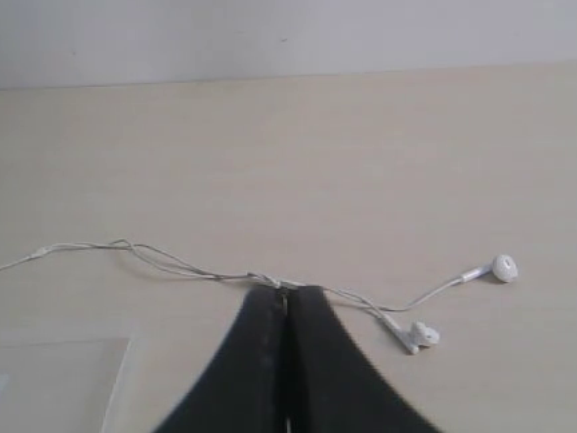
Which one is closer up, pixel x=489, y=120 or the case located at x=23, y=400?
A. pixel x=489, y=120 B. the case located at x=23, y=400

B. the case located at x=23, y=400

